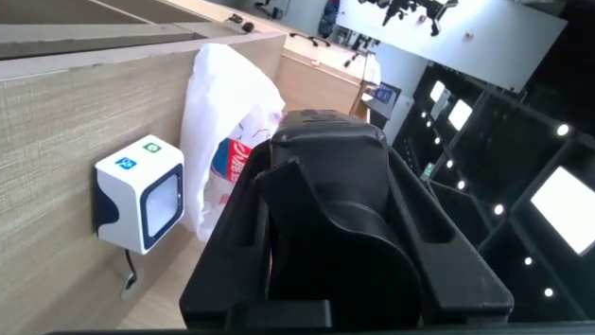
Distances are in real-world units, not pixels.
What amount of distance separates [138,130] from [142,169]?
0.065 m

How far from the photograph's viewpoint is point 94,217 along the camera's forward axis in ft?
1.210

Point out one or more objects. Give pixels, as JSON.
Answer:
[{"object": "pouch", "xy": [333, 187]}]

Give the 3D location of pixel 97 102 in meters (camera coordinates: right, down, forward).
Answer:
(-0.199, -0.065, 0.304)

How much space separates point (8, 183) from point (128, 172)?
0.103m

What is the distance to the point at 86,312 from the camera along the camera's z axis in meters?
0.452

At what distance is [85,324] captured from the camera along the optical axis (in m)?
0.465

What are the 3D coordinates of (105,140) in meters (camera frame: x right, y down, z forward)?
(-0.211, -0.030, 0.336)

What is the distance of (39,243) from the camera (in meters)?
0.305

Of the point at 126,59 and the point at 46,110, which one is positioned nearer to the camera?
the point at 46,110

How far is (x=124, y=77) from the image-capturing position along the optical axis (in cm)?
32.7

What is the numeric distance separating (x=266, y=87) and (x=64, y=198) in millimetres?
285

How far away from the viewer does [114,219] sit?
35.8 centimetres

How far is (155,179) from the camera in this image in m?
0.359

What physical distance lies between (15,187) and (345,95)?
2.647 feet

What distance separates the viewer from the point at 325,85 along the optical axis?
3.039 ft

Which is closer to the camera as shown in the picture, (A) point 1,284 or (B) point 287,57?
(A) point 1,284
